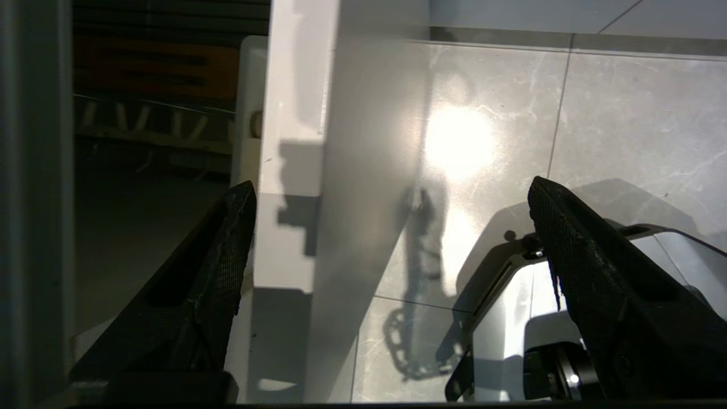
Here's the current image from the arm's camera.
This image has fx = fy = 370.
What distance separates the surface at (450, 272) from the surface at (531, 262)? 0.313 m.
Relative to the surface at (531, 262), how far back does the surface at (457, 305) sit? 0.314 m.
Estimate depth: the surface at (694, 197). 0.748 m.
Tell me the distance between the surface at (694, 197) and the surface at (457, 305). 0.543 m.
How far is it from the surface at (448, 74) over to the surface at (615, 140)? 0.381 m.
